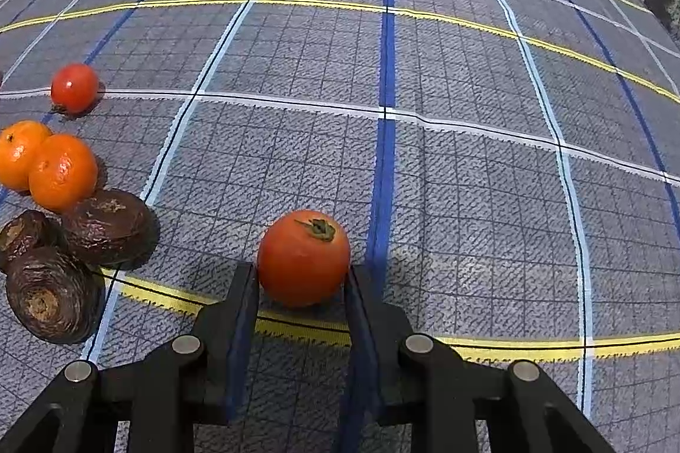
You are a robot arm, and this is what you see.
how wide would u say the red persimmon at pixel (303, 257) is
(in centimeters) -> 3.0 cm.
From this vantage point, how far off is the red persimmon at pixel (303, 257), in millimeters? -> 107 mm.
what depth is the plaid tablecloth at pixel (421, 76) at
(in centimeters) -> 19.5 cm.
